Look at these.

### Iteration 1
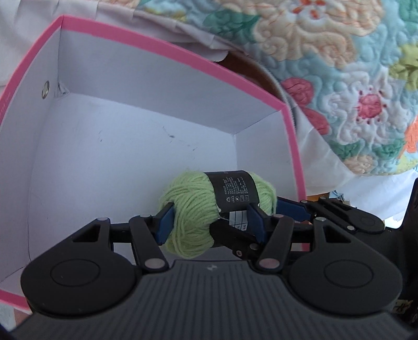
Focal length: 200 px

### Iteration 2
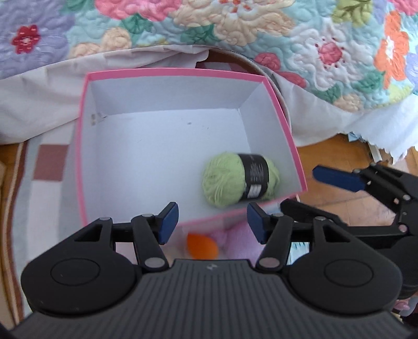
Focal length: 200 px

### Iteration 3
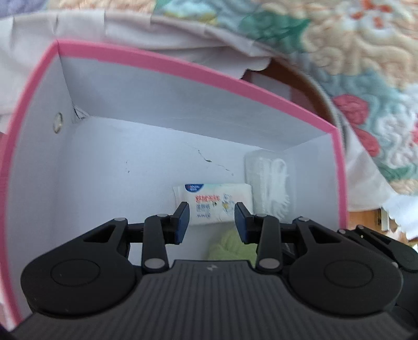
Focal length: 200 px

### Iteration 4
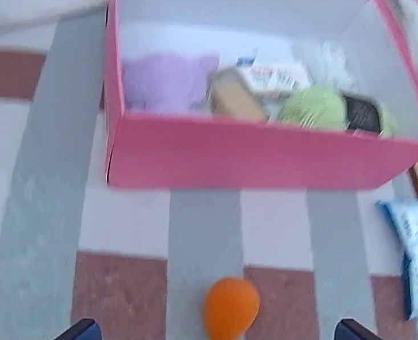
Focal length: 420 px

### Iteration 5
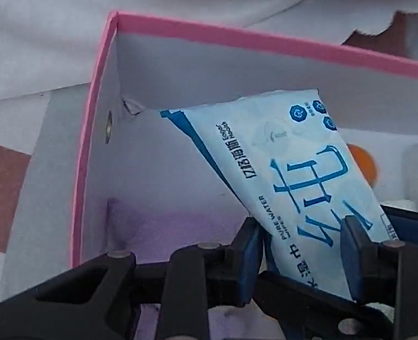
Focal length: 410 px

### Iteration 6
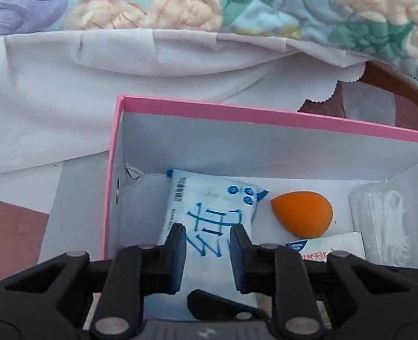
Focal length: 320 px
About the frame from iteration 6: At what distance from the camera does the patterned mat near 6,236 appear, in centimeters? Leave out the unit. 22.6
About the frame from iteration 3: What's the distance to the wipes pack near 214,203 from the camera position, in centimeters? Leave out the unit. 20.2
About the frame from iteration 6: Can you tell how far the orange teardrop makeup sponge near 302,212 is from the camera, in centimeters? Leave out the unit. 26.1
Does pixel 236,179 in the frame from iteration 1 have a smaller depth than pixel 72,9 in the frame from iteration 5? yes
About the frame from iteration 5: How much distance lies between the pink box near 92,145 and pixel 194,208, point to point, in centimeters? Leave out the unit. 10.6
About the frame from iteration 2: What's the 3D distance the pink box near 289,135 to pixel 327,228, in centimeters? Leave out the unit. 22.2
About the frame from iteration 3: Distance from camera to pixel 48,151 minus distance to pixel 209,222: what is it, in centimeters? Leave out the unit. -7.1
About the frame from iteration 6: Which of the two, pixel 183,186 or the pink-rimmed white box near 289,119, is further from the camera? pixel 183,186
